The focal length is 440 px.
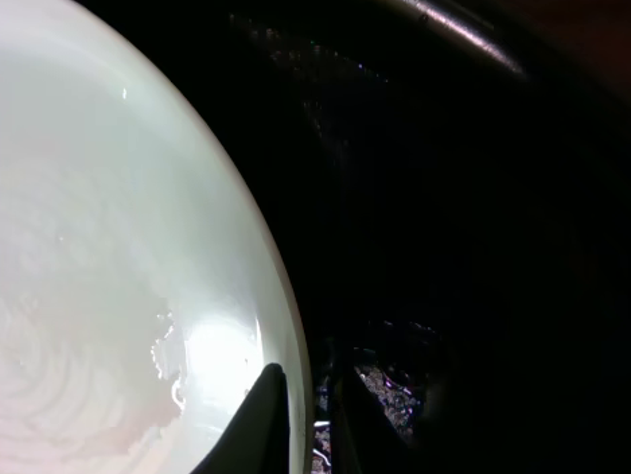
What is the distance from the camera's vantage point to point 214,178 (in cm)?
10.6

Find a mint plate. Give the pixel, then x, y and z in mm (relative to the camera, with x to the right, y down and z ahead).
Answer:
[46, 265], at (-75, 8, 117)

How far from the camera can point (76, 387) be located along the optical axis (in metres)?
0.123

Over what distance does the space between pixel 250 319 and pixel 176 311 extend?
0.82 inches

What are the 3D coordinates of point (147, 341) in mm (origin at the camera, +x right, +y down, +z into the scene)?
(-46, 28, 116)

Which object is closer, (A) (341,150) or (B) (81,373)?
(A) (341,150)

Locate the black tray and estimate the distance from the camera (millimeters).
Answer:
(502, 306), 98 millimeters

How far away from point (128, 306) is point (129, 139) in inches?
1.74

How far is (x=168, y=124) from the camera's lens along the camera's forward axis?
0.344 ft

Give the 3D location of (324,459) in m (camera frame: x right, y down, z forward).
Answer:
(0.002, 0.058, 0.113)

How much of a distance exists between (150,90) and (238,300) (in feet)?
0.183

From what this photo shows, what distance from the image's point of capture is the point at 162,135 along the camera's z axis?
0.106 meters

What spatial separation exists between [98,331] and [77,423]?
0.031 meters

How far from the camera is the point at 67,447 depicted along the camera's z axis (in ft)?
0.412

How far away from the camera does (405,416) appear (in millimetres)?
106

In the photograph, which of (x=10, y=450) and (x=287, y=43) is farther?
(x=10, y=450)

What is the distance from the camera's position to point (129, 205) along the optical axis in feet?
0.363

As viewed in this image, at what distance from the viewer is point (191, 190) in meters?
0.107
